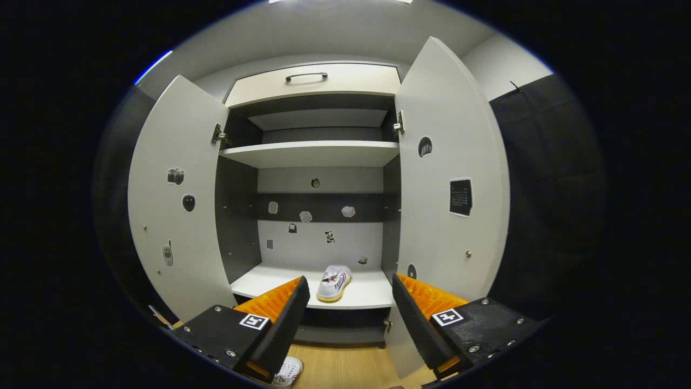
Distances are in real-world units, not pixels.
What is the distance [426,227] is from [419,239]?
35mm

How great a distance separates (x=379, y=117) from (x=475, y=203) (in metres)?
0.505

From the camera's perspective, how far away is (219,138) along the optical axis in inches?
14.04

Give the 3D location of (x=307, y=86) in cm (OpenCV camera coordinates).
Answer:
(-10.4, -34.6, 36.6)

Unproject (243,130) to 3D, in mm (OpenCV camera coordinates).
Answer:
(-358, -269, 478)

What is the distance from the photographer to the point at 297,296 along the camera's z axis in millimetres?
111

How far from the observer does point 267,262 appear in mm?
625

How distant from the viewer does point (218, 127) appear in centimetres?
34.1

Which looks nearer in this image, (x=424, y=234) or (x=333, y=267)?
(x=424, y=234)

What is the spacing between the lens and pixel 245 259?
505mm

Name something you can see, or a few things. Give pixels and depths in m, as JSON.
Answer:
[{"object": "handle", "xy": [306, 74], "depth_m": 0.365}]

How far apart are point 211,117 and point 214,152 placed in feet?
0.370

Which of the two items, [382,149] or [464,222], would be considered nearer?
[464,222]

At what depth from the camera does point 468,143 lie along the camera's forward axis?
0.449 ft

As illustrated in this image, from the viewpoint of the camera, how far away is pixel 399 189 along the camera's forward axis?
40.7 centimetres

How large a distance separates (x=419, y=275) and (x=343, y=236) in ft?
1.380

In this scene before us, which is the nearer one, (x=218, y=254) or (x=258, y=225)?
(x=218, y=254)

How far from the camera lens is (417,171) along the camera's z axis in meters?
0.282
